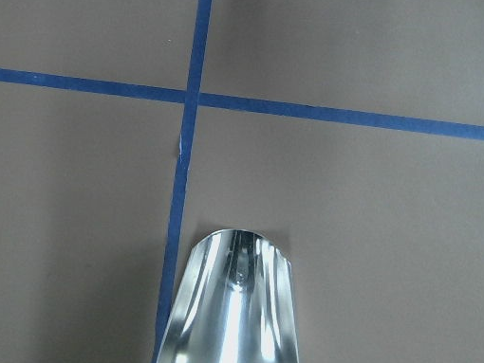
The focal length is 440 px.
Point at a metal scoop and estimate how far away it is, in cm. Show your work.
Position in the image: (232, 307)
Opposite edges: (174, 301), (292, 301)
Apparent size = 292 - 174 = 118 px
Real size ≈ 8.5 cm
Depth = focal length · real size / apparent size = 440 · 8.5 / 118 = 31.7 cm
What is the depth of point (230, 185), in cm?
33.1
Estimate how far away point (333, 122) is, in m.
0.33
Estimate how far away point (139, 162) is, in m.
0.34
